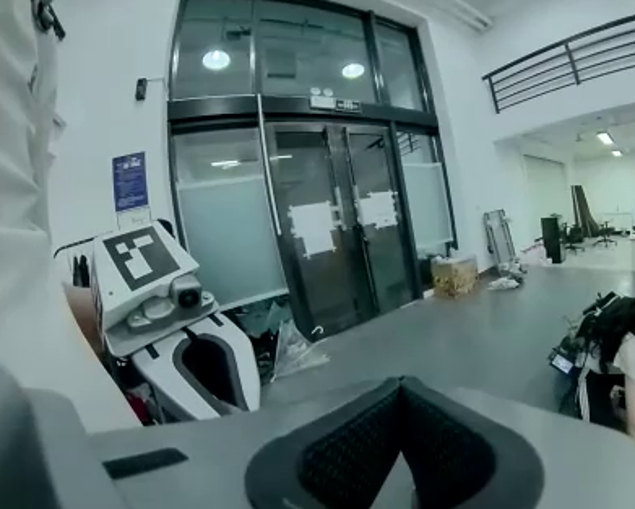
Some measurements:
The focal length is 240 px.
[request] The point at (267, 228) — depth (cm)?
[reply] 260.3 centimetres, roughly.
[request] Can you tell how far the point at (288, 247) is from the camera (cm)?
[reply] I'd estimate 262.2 centimetres.
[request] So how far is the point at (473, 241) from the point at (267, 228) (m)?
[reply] 2.757 metres
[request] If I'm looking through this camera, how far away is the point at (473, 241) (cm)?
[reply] Maybe 304.0 centimetres.
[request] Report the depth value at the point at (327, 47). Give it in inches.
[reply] 107.3 inches.
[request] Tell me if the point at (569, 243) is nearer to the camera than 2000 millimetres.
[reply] No
